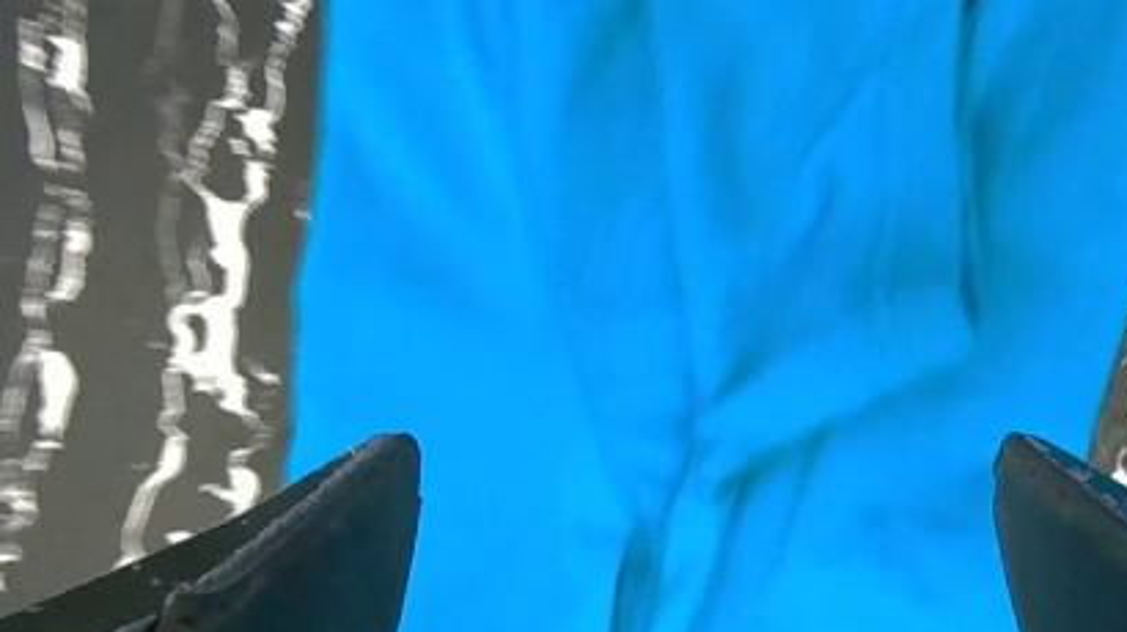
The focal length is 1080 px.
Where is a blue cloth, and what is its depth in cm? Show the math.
Location: (768, 67)
Edge pixels: (301, 281), (1122, 329)
Apparent span = √((1122 − 301)² + (329 − 281)²) = 822 px
Physical span ≈ 22.6 cm
Depth = focal length × physical span / apparent span = 1080 × 22.6 / 822 = 29.7 cm
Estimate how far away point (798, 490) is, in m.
0.29
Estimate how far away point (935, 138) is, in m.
0.27
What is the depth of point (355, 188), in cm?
30.4
